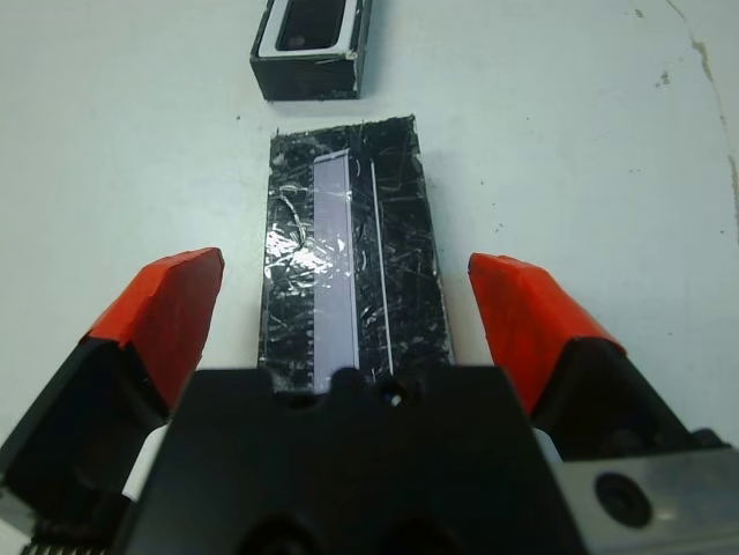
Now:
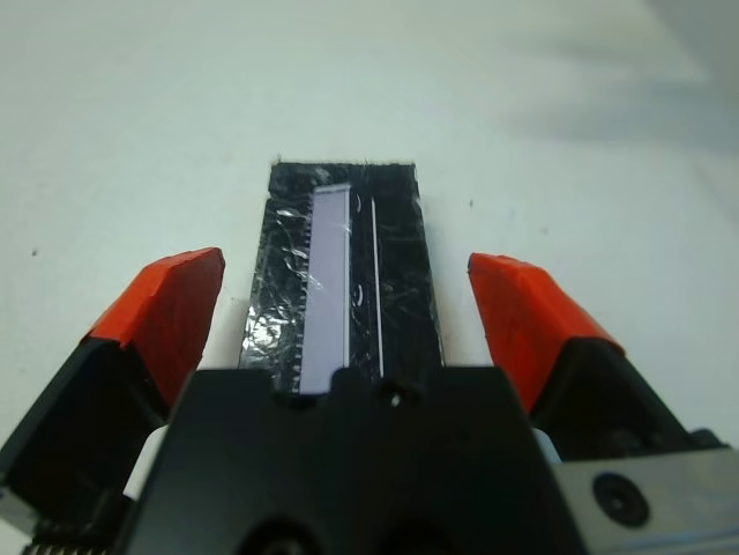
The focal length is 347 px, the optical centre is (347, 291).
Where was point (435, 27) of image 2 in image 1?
out of view
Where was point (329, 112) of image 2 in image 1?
out of view
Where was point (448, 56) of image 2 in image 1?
out of view
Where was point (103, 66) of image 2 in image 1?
out of view
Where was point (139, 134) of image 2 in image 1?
out of view
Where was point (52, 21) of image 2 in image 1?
out of view
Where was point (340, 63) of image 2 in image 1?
out of view
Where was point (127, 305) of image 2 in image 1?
on the gripper
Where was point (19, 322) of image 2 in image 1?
[146, 28]
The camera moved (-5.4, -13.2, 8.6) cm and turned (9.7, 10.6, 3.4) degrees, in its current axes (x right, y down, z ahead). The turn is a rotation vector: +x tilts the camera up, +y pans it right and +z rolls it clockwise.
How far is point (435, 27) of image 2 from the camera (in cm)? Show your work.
Same point in image 1: out of view, so can't triangulate
Depth ≈ 26.2 cm
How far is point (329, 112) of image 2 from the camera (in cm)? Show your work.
Same point in image 1: out of view, so can't triangulate
Depth ≈ 19.7 cm
